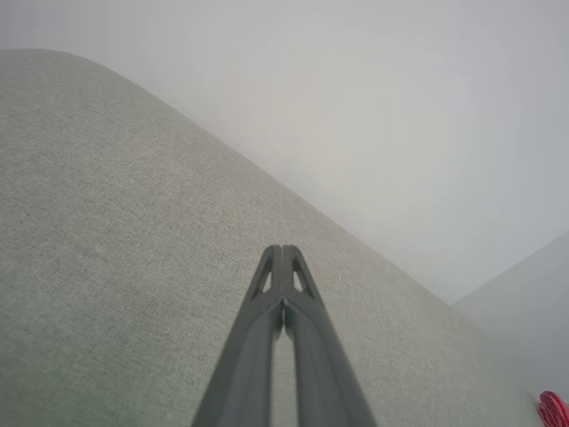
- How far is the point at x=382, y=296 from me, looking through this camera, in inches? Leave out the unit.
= 14.7
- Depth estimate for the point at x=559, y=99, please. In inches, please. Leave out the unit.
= 19.7
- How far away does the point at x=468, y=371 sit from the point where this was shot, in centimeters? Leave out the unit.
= 38.1
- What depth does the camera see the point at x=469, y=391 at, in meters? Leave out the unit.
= 0.351
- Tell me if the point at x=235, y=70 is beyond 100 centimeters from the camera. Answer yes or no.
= No
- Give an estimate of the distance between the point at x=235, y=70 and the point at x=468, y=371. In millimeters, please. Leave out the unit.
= 604
